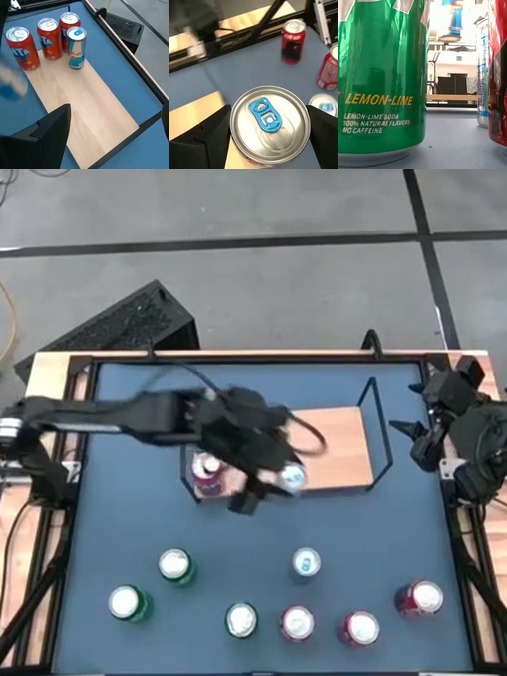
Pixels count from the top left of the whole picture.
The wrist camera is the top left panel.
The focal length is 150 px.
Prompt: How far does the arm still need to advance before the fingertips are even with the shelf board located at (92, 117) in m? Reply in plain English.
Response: Looks like 0.281 metres.

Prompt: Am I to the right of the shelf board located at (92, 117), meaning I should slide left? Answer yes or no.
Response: Yes

